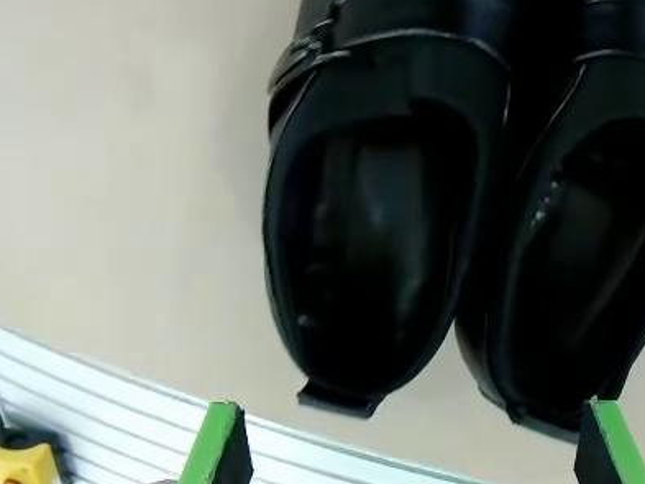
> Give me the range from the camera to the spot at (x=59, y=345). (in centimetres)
32.3
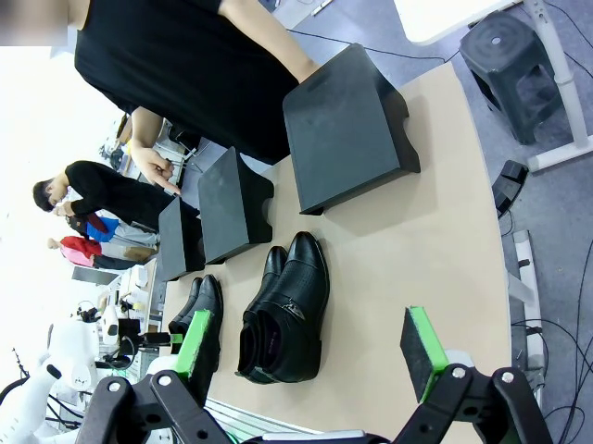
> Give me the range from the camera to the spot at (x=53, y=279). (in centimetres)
362.1
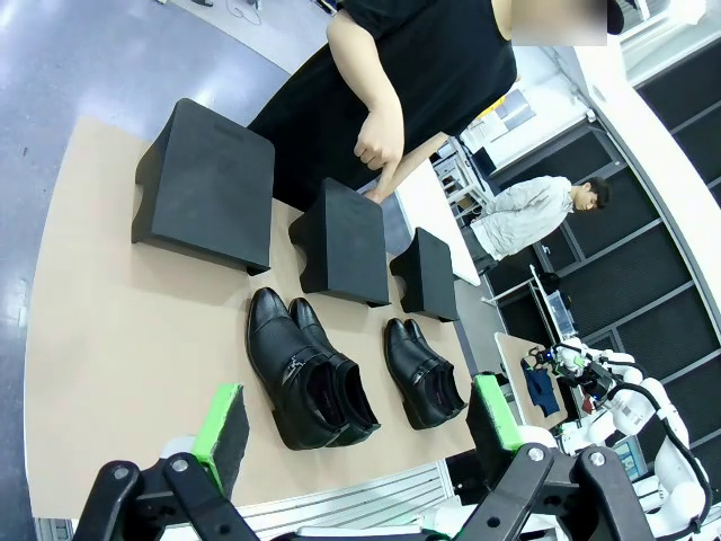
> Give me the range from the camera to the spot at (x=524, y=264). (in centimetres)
546.1
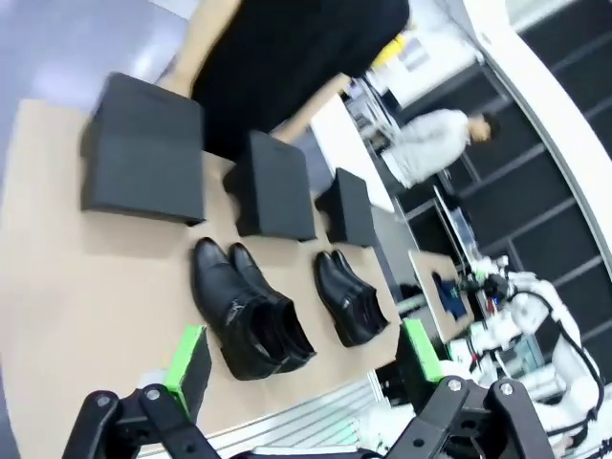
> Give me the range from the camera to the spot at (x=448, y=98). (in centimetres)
506.2
